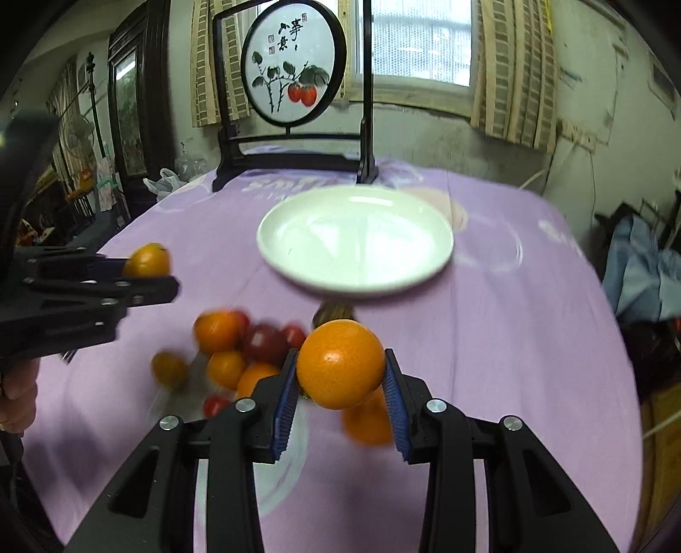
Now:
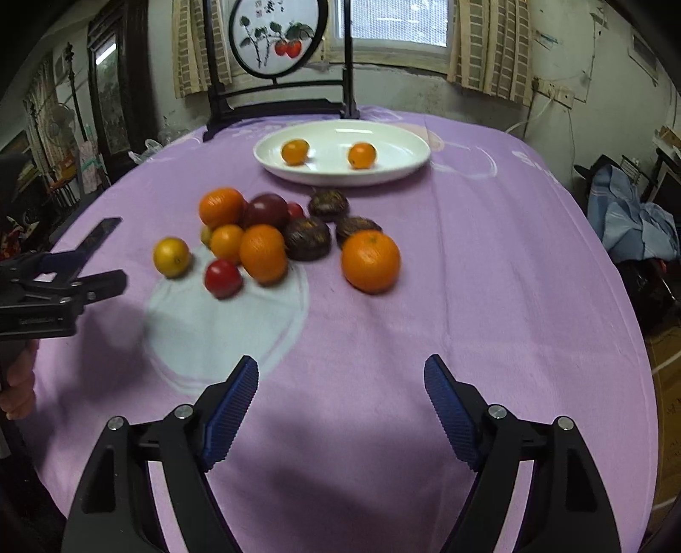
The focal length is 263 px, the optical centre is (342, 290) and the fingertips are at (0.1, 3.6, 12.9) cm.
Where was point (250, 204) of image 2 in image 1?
[249, 332]
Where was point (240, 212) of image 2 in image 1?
[237, 341]
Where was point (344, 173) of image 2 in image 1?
[355, 283]
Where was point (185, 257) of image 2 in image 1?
[182, 374]
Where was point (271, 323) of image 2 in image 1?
[268, 471]
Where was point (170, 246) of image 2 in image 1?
[167, 362]
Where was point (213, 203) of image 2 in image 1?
[208, 332]
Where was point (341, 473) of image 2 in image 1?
out of view
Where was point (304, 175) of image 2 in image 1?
[311, 280]
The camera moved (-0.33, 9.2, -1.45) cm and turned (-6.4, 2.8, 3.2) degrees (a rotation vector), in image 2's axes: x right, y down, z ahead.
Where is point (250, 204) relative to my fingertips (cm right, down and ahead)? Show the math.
In image 1: (249, 332)
Lens distortion: too large to triangulate
Estimated depth ≈ 20.9 cm
Right of the camera ≈ -7.9 cm
Down from the camera ≈ -7.4 cm
From the fingertips = (right, down, depth) - fingertips = (-7.9, -7.4, 20.9) - (0.1, 3.6, 12.9) = (-8.0, -11.0, 8.0) cm
Would the fingertips close on that exact spot? no
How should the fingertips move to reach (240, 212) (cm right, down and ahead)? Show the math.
In image 1: (237, 341)
Lens distortion: too large to triangulate
Estimated depth ≈ 21.2 cm
Right of the camera ≈ -9.0 cm
Down from the camera ≈ -6.8 cm
From the fingertips = (right, down, depth) - fingertips = (-9.0, -6.8, 21.2) - (0.1, 3.6, 12.9) = (-9.1, -10.4, 8.3) cm
Would the fingertips close on that exact spot? no
